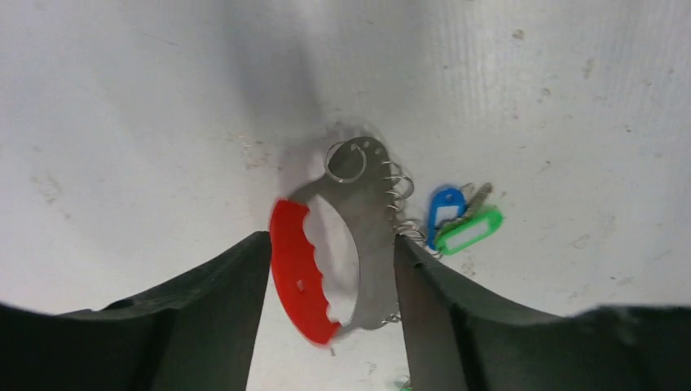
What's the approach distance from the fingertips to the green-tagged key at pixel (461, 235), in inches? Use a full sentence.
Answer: Depth-wise, along the approach, the green-tagged key at pixel (461, 235) lies in front of the fingers by 2.2 inches.
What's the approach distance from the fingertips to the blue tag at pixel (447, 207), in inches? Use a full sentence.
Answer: Depth-wise, along the approach, the blue tag at pixel (447, 207) lies in front of the fingers by 2.5 inches.
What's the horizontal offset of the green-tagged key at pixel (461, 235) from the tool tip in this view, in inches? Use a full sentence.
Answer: The lateral offset of the green-tagged key at pixel (461, 235) from the gripper fingertips is 3.4 inches to the right.
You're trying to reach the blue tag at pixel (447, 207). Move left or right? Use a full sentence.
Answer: To bring the tool in line with the blue tag at pixel (447, 207), nudge it right.
